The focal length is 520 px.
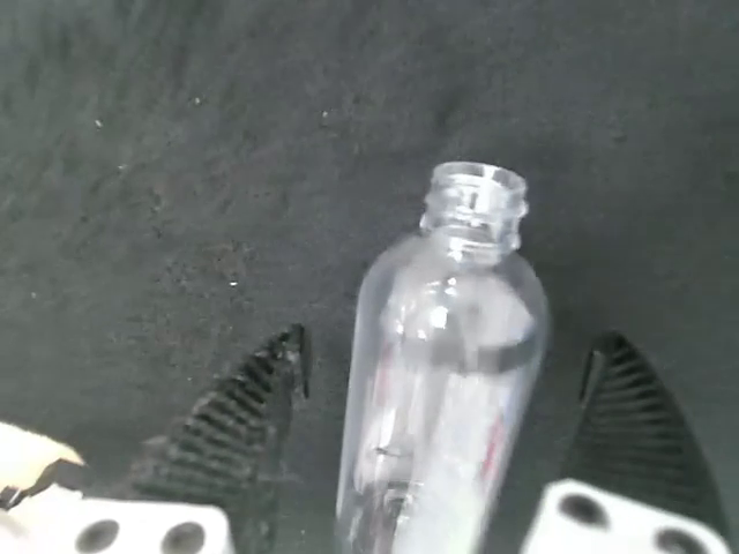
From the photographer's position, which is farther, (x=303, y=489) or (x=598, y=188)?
(x=303, y=489)

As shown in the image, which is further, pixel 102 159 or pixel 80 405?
pixel 80 405

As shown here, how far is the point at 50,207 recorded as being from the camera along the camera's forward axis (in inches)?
5.44

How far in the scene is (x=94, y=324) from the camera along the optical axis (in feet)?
0.506

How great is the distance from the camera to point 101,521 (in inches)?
2.96

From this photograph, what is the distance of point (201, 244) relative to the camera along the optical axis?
142 mm

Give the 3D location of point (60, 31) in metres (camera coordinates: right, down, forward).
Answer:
(-0.068, -0.054, 0.118)

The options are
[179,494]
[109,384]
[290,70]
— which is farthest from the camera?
[109,384]

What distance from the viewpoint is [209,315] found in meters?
0.152

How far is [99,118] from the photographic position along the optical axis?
0.128 m

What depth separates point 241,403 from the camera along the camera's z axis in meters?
0.101

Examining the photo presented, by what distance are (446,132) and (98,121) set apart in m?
0.085

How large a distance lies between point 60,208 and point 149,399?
65 mm

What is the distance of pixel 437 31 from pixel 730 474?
0.589ft

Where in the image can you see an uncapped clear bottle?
(446, 346)

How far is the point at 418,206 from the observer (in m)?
0.136

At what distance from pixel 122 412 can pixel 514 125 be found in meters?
0.145

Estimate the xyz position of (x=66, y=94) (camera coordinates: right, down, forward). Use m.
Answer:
(-0.070, -0.042, 0.125)
